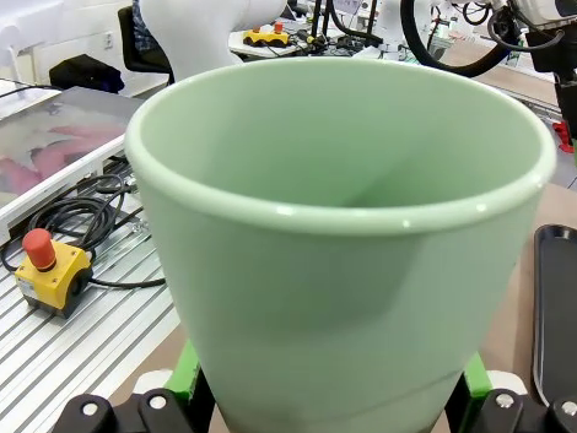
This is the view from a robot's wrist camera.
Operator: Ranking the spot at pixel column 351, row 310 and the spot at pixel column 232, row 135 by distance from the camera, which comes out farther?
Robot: the spot at pixel column 232, row 135
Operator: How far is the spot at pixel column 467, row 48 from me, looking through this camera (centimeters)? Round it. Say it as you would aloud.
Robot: two hundred centimetres
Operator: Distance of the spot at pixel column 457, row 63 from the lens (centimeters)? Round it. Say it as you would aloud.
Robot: one hundred fifty-eight centimetres
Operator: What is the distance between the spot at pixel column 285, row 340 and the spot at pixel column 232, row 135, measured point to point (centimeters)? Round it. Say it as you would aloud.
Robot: six centimetres
